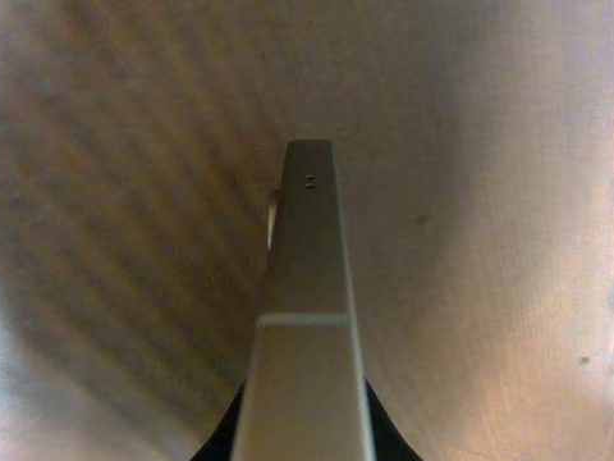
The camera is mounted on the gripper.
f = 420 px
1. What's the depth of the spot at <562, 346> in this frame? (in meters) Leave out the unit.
0.204
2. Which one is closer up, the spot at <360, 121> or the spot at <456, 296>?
spot at <360, 121>
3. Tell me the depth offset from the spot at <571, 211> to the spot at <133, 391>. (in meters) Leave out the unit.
-0.062
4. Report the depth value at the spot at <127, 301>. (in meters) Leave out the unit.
0.084
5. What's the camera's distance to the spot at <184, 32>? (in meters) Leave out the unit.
0.070
